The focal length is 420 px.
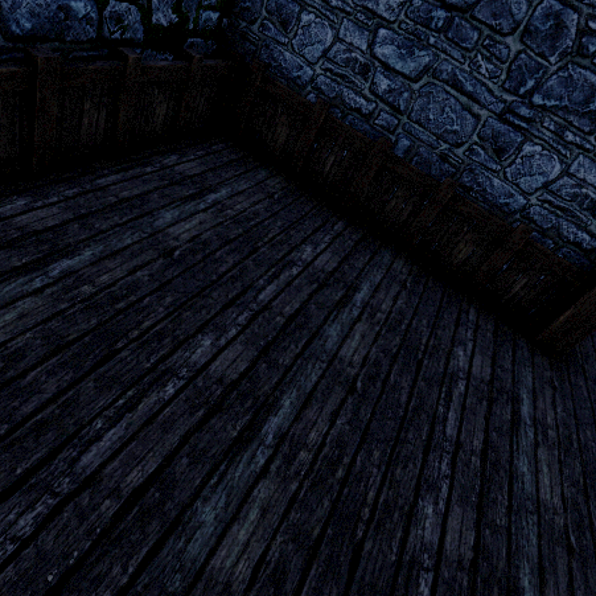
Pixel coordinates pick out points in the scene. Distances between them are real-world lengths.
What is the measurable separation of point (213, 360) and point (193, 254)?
1.20 meters

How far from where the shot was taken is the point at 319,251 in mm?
4901

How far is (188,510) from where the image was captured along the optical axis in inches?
93.1

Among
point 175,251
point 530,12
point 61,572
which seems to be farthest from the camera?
point 530,12

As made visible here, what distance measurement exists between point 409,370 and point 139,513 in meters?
2.66

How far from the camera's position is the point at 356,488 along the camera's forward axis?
293 cm

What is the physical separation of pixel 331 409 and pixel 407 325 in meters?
1.67

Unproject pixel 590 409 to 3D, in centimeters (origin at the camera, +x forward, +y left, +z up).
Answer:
(495, -328, -125)

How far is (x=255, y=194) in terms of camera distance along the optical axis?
5222 millimetres

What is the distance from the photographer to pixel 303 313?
3.99m

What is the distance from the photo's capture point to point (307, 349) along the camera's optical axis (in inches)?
145

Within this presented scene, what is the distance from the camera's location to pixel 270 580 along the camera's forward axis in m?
2.30

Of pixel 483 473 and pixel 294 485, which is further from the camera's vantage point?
pixel 483 473

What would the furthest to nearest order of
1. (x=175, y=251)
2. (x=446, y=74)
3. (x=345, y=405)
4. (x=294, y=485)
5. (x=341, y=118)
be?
(x=341, y=118) > (x=446, y=74) > (x=175, y=251) > (x=345, y=405) > (x=294, y=485)

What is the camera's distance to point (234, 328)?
3482 millimetres

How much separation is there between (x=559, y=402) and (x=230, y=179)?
457 cm

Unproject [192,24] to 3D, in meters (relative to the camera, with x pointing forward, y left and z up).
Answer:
(4.83, 1.25, 3.21)

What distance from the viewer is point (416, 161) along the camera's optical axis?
525 cm

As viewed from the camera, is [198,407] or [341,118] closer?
[198,407]

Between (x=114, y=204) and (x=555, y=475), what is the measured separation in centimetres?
475

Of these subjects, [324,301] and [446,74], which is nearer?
[324,301]

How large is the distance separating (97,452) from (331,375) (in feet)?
6.13

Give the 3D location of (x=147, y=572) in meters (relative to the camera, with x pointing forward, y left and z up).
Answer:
(2.08, 0.75, -1.35)
